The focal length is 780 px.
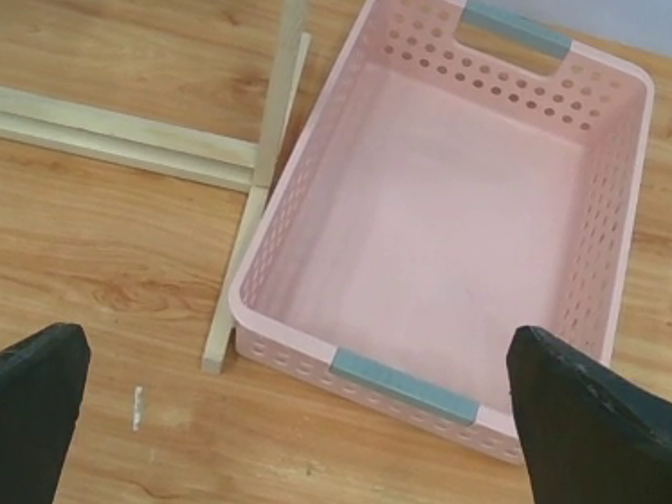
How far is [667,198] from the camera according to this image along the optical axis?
60.9cm

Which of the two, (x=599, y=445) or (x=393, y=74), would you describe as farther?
(x=393, y=74)

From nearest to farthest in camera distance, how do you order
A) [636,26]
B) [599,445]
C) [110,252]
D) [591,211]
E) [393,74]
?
[599,445] → [110,252] → [591,211] → [393,74] → [636,26]

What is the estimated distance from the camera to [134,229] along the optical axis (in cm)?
50.9

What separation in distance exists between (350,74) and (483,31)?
0.339 feet

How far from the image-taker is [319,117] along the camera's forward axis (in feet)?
1.58

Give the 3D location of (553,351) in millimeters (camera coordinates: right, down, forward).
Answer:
(35, 16, 127)

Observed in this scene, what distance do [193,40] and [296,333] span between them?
0.29 metres

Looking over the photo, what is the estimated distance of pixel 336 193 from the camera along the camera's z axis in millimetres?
546

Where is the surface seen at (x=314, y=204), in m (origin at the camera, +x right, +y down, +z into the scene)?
(-0.015, -0.033, 0.532)

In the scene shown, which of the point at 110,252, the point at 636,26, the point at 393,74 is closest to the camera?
the point at 110,252

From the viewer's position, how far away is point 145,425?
17.77 inches

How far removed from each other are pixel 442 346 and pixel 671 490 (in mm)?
430

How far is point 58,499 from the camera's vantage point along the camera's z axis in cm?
42.4

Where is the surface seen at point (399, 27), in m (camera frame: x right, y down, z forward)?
(0.047, -0.167, 0.575)

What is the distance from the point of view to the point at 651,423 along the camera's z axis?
0.312ft

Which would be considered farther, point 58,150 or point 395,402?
point 58,150

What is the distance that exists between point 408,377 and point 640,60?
425 mm

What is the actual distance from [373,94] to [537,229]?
0.16m

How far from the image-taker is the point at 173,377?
0.47m

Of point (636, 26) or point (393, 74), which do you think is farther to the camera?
point (636, 26)

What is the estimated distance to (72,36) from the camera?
22.59 inches

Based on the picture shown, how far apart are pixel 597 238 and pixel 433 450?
0.18 metres
